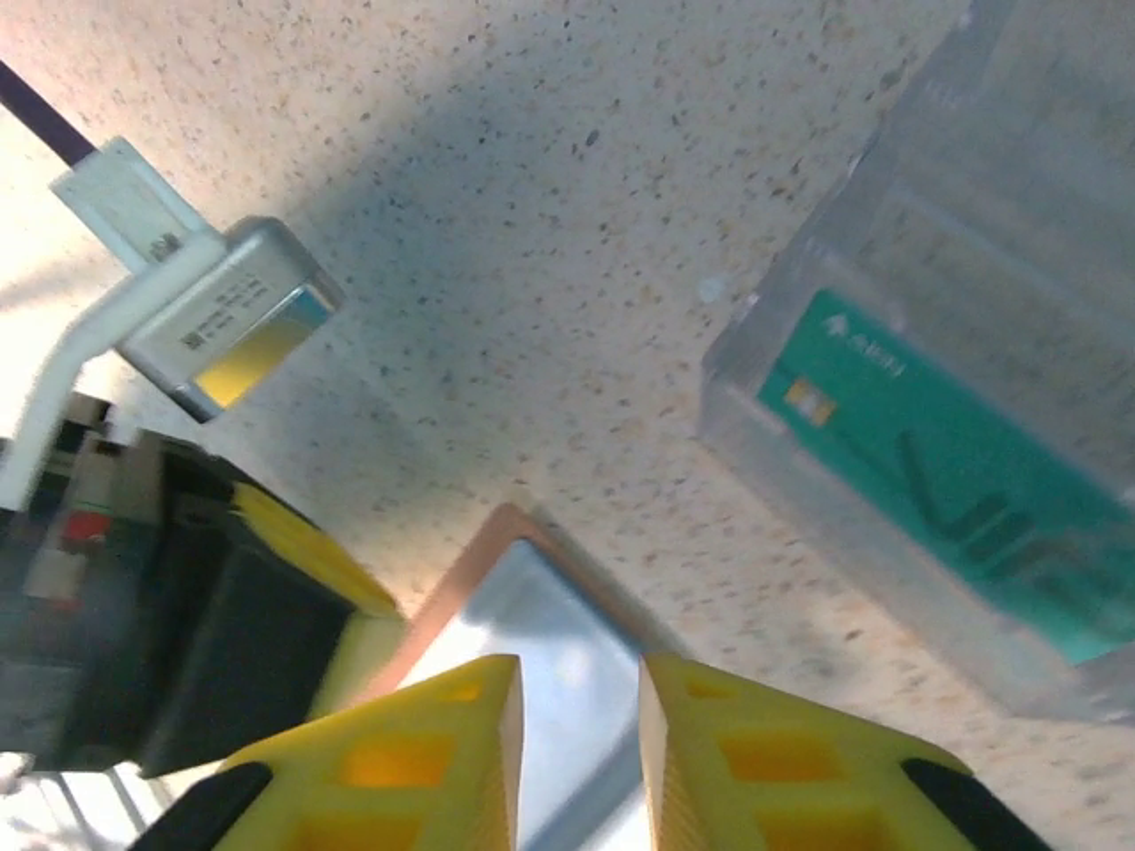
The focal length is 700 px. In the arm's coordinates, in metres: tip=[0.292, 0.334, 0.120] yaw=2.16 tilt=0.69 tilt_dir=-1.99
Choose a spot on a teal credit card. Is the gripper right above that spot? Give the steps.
Teal credit card: at (1015, 522)
Spot straight below the gripper: (736, 596)
Error right in the picture ≈ 0.062 m
Error up in the picture ≈ 0.021 m
Picture right, in the arm's axes = (cos(yaw), sin(yaw)) = (cos(2.16), sin(2.16)) = (-0.556, 0.831)
Picture up, in the arm's axes = (-sin(yaw), cos(yaw)) = (-0.831, -0.556)
Move = error right * picture right + error up * picture up = 0.062 * (-0.556, 0.831) + 0.021 * (-0.831, -0.556) = (-0.052, 0.040) m
Goal = tip + move = (0.292, 0.334) + (-0.052, 0.040) = (0.240, 0.374) m
Length of the move = sqrt((-0.052)^2 + 0.040^2) = 0.066 m
Lined up (within 0.02 m)? 0.066 >= 0.02, so no
